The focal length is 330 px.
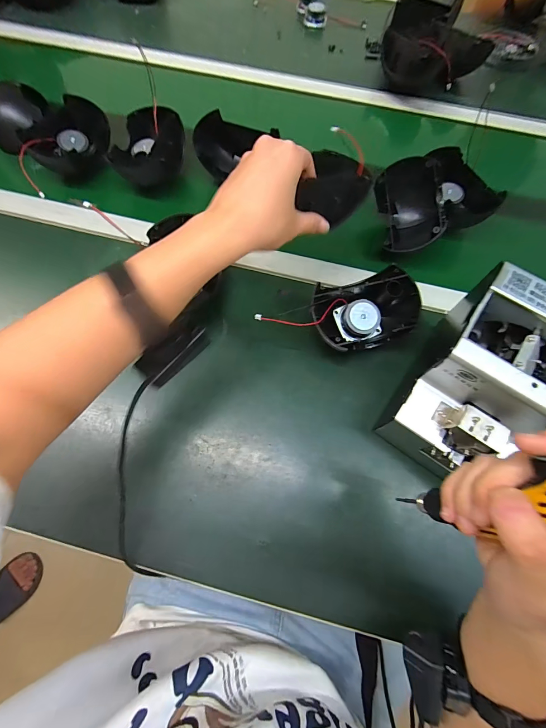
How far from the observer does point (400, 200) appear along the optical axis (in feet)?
1.68

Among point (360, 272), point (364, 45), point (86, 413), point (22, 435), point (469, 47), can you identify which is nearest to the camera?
point (22, 435)

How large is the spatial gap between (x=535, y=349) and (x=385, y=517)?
0.744ft

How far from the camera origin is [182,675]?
241 millimetres

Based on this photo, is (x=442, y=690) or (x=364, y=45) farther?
(x=364, y=45)

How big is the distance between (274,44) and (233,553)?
3.241ft

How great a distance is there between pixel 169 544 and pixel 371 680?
312 millimetres

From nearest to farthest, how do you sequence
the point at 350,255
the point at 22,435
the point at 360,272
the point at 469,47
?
the point at 22,435, the point at 360,272, the point at 350,255, the point at 469,47

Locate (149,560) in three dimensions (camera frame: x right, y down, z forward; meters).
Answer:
(-0.129, 0.205, 0.344)

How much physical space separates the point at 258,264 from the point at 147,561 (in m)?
0.40

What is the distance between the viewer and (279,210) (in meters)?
0.28

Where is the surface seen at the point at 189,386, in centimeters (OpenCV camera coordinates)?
(-10.6, 2.9, 42.0)

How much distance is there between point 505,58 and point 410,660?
1.10 m

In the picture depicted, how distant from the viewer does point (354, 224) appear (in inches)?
21.03

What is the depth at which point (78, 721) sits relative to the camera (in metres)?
0.21

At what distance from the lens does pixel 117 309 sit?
9.14 inches

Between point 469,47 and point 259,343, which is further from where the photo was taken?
point 469,47

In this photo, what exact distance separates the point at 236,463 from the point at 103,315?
0.23 meters

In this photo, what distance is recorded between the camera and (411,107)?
0.66m

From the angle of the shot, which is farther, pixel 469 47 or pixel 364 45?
pixel 364 45

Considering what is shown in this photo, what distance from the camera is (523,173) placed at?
1101mm

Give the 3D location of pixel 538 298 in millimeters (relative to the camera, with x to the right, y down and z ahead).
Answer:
(246, -60, 305)

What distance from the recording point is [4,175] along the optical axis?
0.71 m
